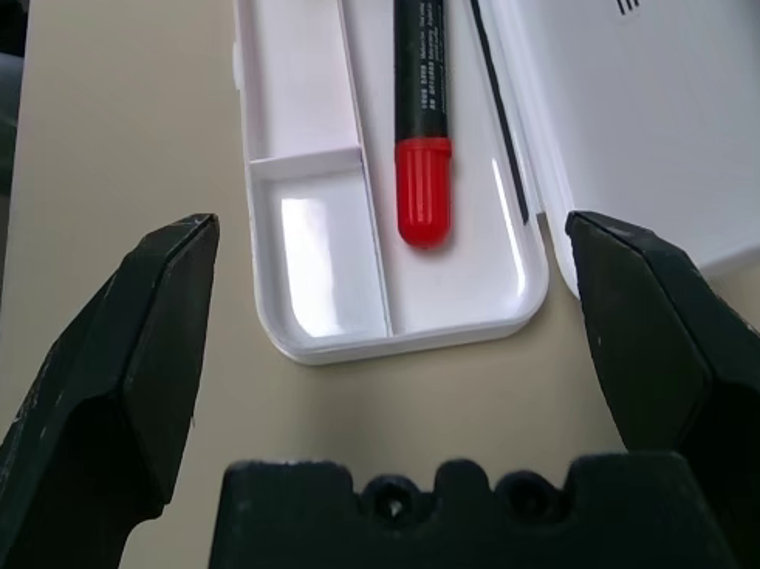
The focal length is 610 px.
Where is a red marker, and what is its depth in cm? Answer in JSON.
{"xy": [423, 150], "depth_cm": 18.8}
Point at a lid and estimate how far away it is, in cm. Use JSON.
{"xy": [670, 45], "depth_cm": 13.8}
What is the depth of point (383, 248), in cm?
18.9
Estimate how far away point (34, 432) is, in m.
0.068
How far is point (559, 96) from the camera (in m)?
0.178
